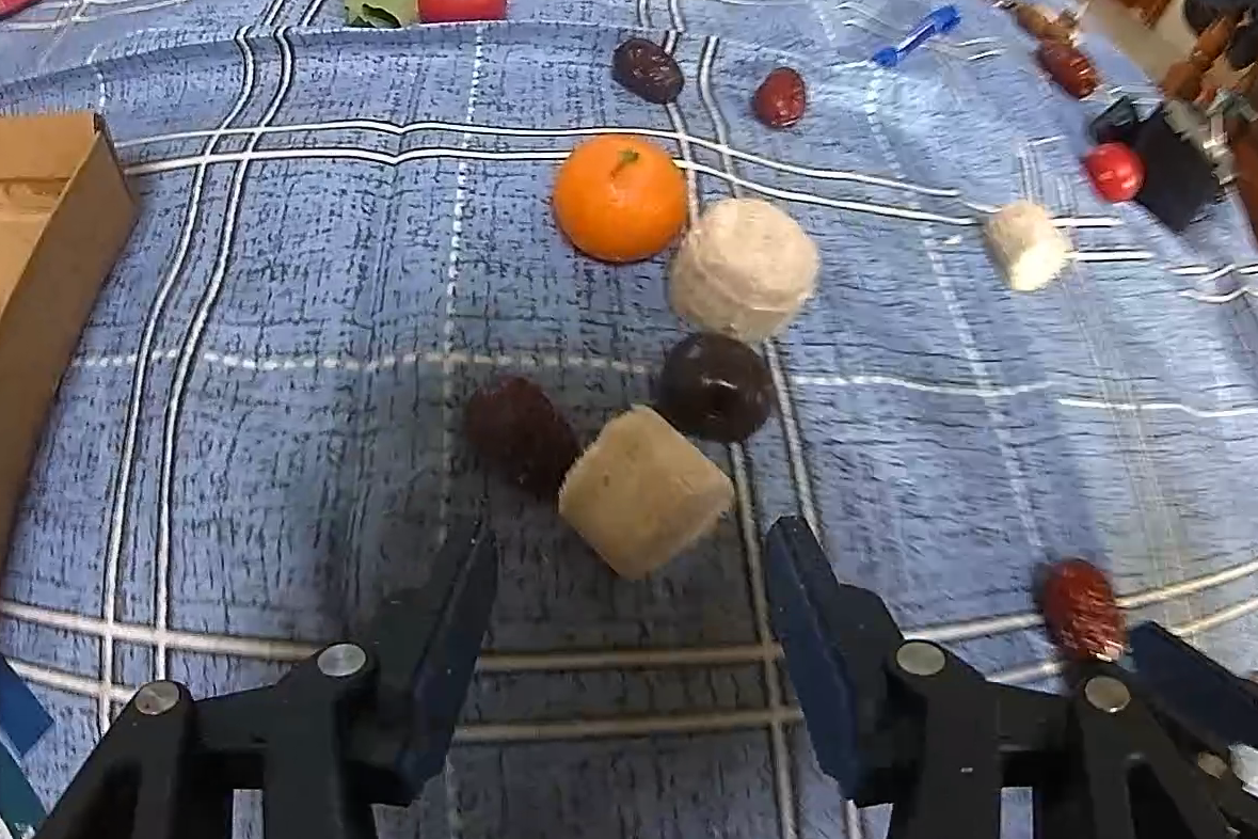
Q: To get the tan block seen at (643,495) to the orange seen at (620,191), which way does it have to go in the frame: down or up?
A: up
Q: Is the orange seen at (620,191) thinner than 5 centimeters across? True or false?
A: true
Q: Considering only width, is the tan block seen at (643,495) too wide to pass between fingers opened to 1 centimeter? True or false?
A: true
